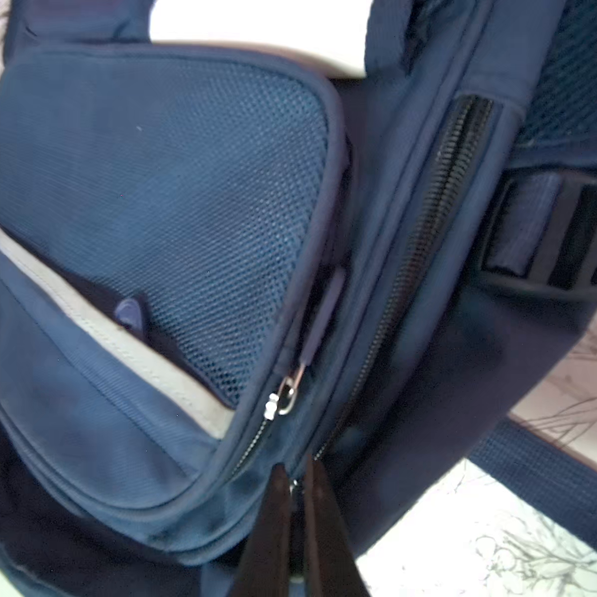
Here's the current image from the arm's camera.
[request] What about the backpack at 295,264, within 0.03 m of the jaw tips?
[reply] No
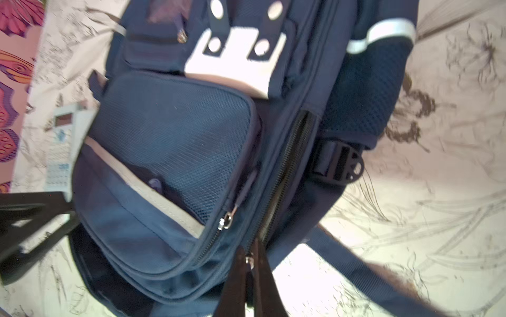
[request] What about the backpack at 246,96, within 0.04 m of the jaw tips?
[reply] No
